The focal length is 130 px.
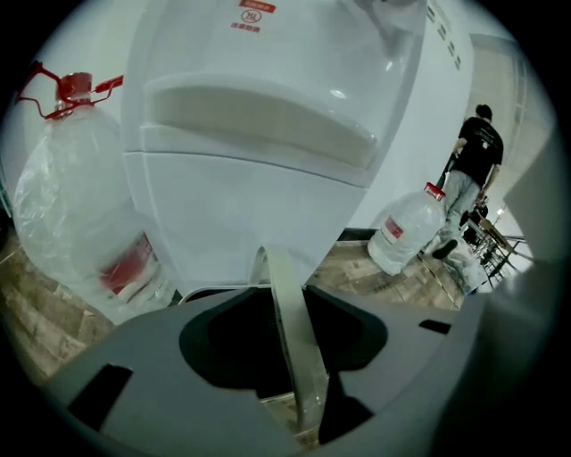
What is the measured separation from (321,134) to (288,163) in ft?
0.12

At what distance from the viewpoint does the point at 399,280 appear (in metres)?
0.60

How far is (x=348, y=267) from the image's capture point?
1.921 ft

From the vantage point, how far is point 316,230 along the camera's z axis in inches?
7.45

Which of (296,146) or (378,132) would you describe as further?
(378,132)

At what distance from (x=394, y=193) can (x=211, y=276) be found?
34.07 inches

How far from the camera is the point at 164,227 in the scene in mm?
118

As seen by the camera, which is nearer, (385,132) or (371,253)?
(385,132)

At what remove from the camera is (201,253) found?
15.6 centimetres

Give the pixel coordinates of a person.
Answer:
[474,169]

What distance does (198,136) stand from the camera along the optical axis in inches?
3.02

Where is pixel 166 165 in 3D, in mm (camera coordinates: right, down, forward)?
(-97, -50, 83)

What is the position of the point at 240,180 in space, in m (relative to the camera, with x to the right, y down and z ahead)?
(-0.039, -0.041, 0.111)

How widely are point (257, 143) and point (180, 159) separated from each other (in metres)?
0.06

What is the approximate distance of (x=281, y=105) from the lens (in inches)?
2.82

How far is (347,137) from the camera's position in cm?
9.8

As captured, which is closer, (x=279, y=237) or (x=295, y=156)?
(x=295, y=156)

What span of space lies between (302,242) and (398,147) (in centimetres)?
61.9
